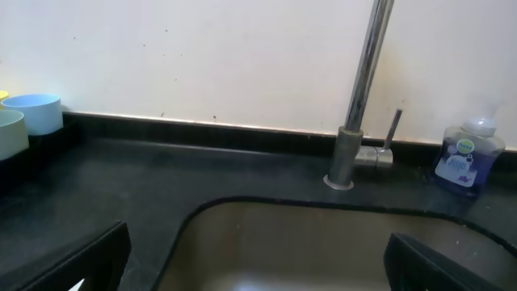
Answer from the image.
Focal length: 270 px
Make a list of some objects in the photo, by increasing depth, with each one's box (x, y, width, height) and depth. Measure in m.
- stainless steel sink: [158, 202, 359, 89]; 0.358 m
- black tray: [0, 119, 81, 75]; 0.383 m
- metal faucet: [324, 0, 78, 190]; 0.399 m
- purple soap bottle: [431, 109, 74, 88]; 0.406 m
- blue cup: [2, 94, 61, 42]; 0.427 m

